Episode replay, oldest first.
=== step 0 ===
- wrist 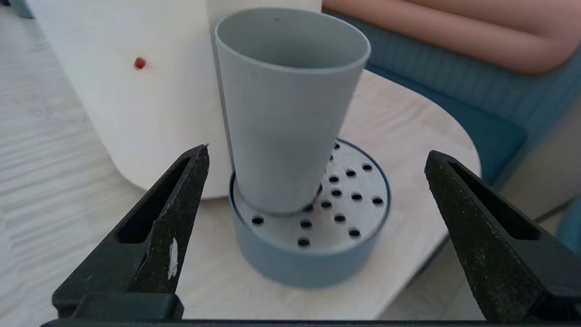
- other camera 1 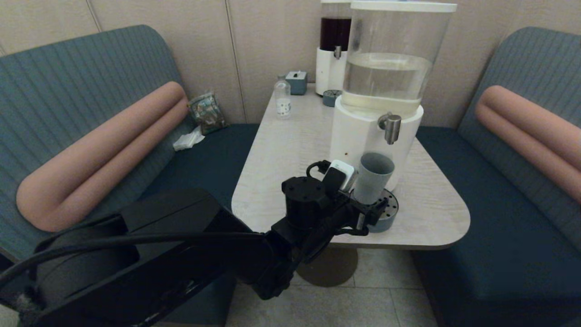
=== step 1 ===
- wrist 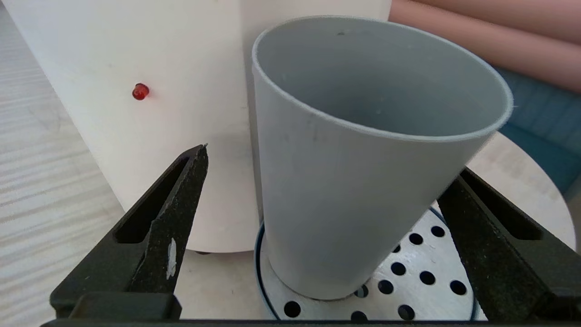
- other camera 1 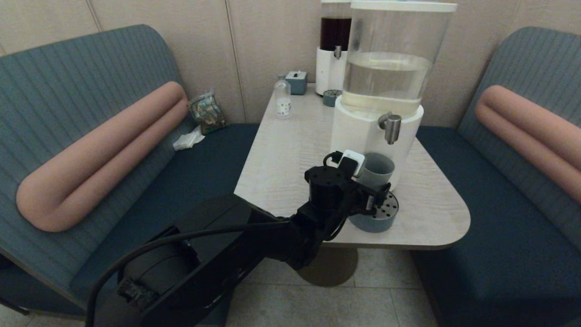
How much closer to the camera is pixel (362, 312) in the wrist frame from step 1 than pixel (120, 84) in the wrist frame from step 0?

3.3 cm

